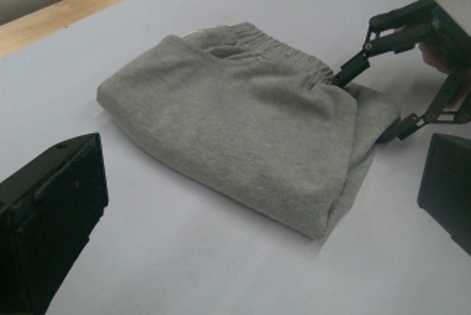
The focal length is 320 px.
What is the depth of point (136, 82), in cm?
27.4
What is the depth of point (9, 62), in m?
0.34
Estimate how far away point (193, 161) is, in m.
0.24
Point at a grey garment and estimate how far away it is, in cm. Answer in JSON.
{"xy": [223, 100], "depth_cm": 28.6}
